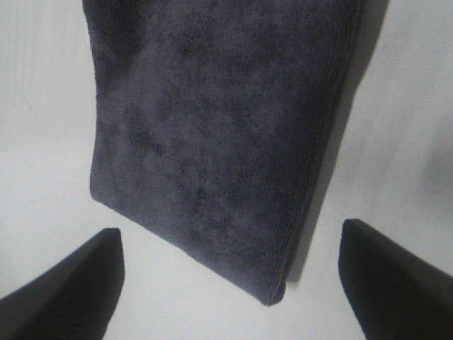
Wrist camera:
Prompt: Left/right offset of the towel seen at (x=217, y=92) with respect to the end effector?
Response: 0.3 cm to the left

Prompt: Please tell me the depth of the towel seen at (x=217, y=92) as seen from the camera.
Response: about 16.4 cm

